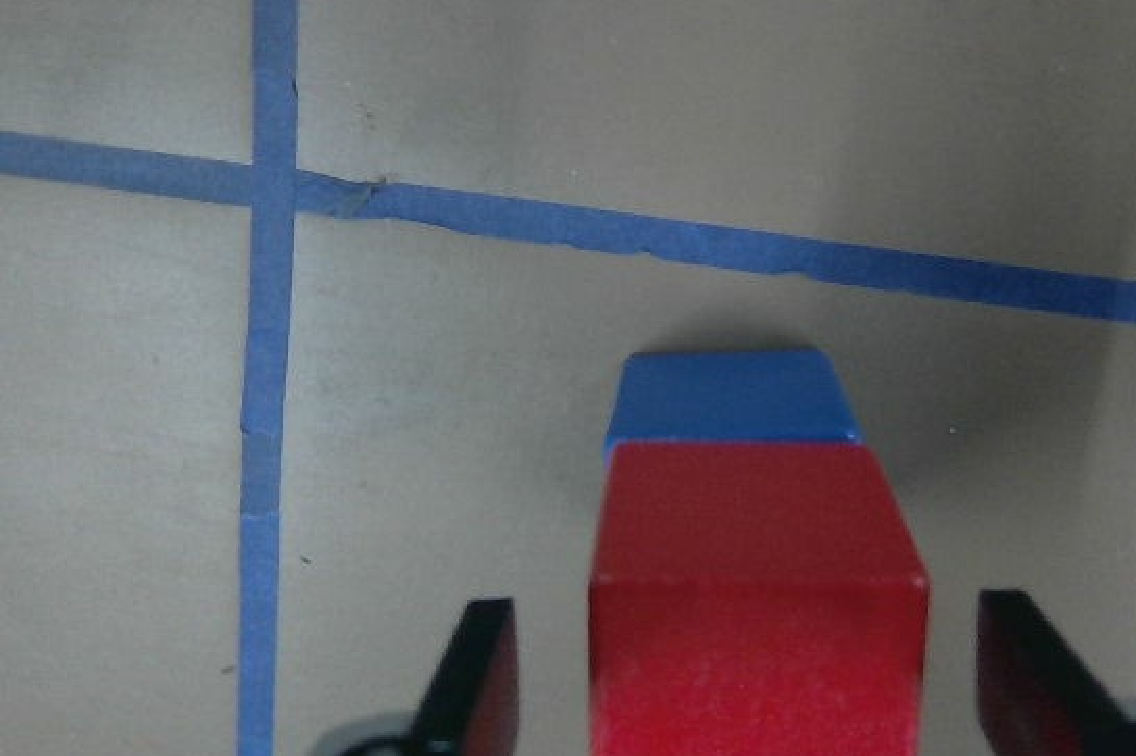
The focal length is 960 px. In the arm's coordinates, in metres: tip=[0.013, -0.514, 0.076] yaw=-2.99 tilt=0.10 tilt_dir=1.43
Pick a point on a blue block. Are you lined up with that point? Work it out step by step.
Blue block: pixel (730, 400)
Going straight down, the gripper lands at: (744, 640)
Offset right in the image ≈ 0.000 m
Offset up in the image ≈ 0.026 m
Image right, in the arm's axes = (cos(yaw), sin(yaw)) = (cos(-2.99), sin(-2.99)) = (-0.989, -0.151)
Image up, in the arm's axes = (-sin(yaw), cos(yaw)) = (0.151, -0.989)
Move = offset right · image right + offset up · image up = 0.000 · (-0.989, -0.151) + 0.026 · (0.151, -0.989) = (0.004, -0.026) m
Goal = tip + move = (0.013, -0.514) + (0.004, -0.026) = (0.017, -0.540) m
Length of the move = √(0.004² + (-0.026)²) = 0.026 m
Lined up (within 0.02 m)? 0.026 ≥ 0.02, so no
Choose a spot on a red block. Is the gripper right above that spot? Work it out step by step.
Red block: pixel (761, 619)
Going straight down, the gripper lands at: (744, 640)
Offset right in the image ≈ 0.002 m
Offset up in the image ≈ 0.015 m
Image right, in the arm's axes = (cos(yaw), sin(yaw)) = (cos(-2.99), sin(-2.99)) = (-0.989, -0.151)
Image up, in the arm's axes = (-sin(yaw), cos(yaw)) = (0.151, -0.989)
Move = offset right · image right + offset up · image up = 0.002 · (-0.989, -0.151) + 0.015 · (0.151, -0.989) = (0.000, -0.015) m
Goal = tip + move = (0.013, -0.514) + (0.000, -0.015) = (0.013, -0.529) m
Length of the move = √(0.000² + (-0.015)²) = 0.015 m
Lined up (within 0.02 m)? 0.015 < 0.02, so yes
